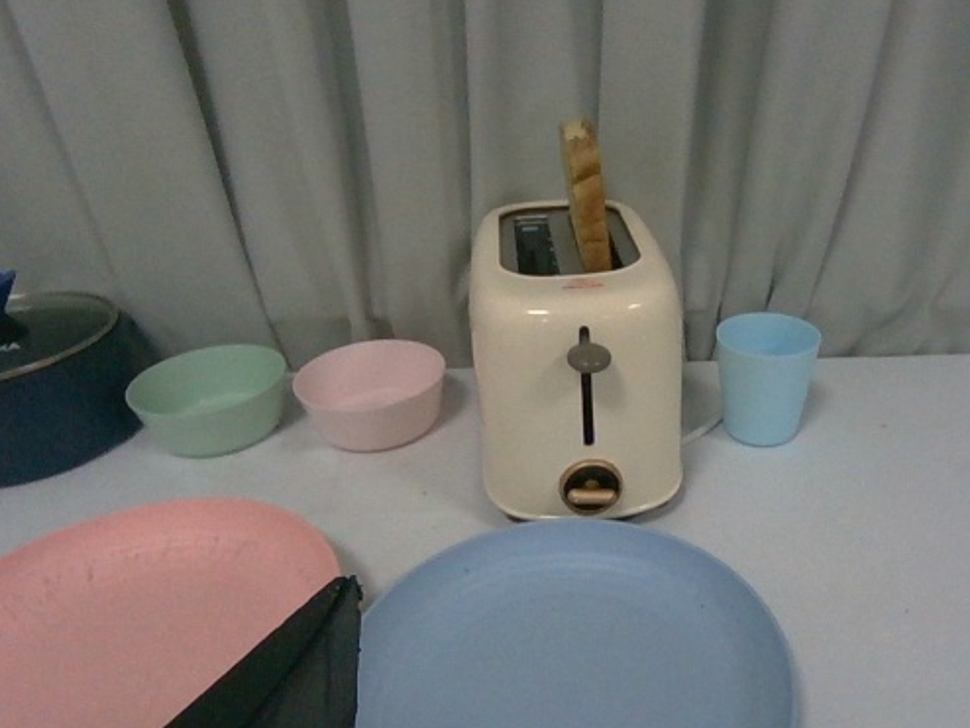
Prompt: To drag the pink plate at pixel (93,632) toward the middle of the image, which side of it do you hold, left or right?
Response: right

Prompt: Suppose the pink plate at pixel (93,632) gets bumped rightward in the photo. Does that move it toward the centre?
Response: yes

